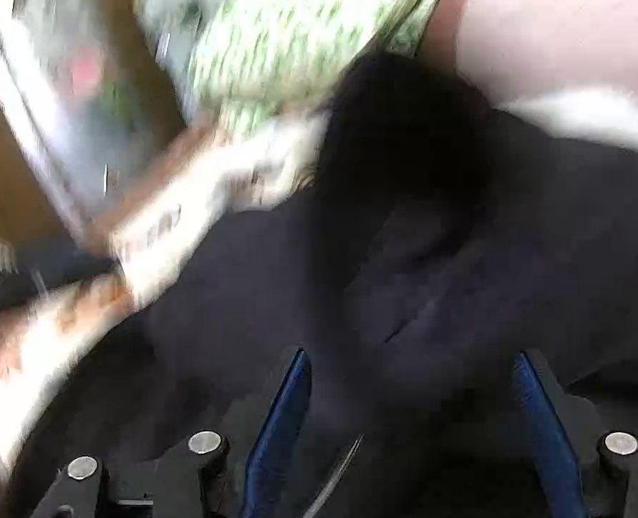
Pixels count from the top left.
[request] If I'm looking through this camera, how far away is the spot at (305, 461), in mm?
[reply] 248 mm or so.
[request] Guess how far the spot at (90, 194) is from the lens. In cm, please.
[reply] The spot at (90, 194) sits about 108.7 cm away.
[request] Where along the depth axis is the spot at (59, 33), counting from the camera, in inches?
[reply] 36.3 in or so.
